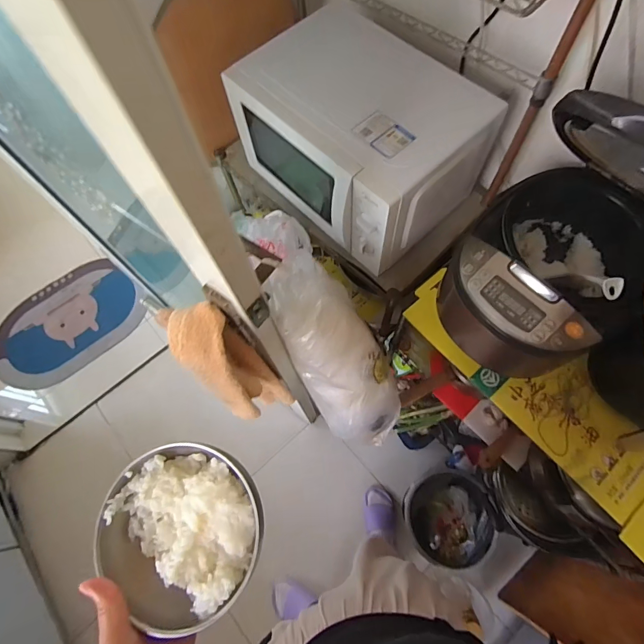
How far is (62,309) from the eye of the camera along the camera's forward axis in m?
1.75

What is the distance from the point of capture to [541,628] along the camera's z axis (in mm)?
992

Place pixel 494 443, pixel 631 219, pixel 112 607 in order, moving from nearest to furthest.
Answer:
1. pixel 112 607
2. pixel 631 219
3. pixel 494 443

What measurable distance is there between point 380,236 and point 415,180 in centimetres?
11.2

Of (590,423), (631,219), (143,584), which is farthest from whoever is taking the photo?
(590,423)

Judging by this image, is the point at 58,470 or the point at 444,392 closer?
the point at 444,392

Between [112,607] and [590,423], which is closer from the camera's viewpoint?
[112,607]

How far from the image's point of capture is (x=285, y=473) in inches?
55.69

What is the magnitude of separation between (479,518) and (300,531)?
60.5 centimetres

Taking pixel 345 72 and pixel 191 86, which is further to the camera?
pixel 191 86

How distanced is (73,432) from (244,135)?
1383 millimetres

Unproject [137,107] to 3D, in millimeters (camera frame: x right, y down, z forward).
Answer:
(-100, -117, 212)

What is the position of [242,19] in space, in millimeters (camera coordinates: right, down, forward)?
(-176, -681, 865)

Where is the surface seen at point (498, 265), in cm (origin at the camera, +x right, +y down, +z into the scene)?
(25.5, -8.3, 55.7)

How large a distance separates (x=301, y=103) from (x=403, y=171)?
238 mm

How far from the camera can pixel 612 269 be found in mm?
679

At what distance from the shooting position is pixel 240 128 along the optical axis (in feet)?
2.76

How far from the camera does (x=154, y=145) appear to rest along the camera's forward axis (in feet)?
0.77

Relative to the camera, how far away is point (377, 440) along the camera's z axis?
79.3 centimetres

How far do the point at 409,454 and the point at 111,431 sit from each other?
3.865 feet

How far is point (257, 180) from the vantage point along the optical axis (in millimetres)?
962

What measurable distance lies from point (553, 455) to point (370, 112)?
2.189 ft

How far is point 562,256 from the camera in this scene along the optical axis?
74.0 cm
